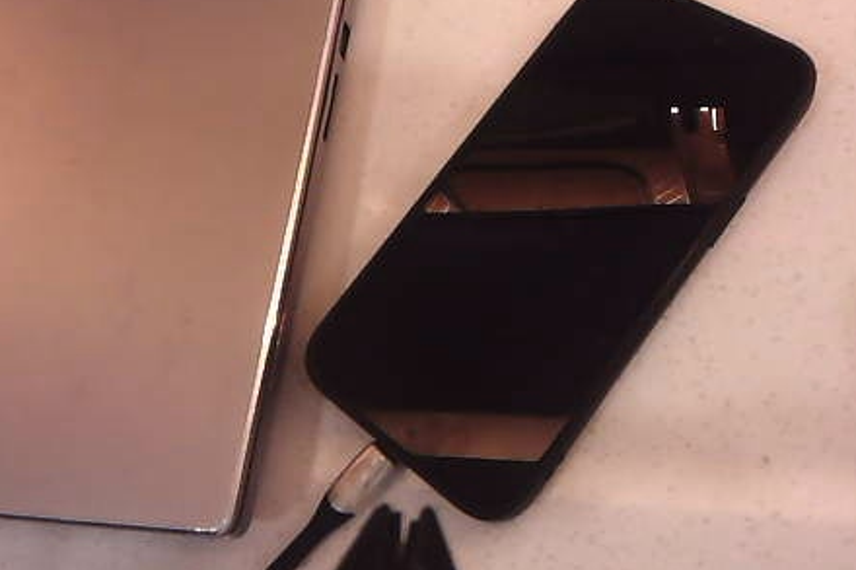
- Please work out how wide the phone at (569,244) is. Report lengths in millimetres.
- ~81 mm.
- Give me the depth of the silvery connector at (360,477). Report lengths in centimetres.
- ~24.4 cm.
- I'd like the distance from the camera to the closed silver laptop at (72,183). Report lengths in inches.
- ~11.4 in.
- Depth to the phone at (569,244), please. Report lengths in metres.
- ~0.255 m.
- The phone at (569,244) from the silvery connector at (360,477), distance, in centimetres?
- ~8.7 cm.
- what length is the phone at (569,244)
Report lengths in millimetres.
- ~164 mm.
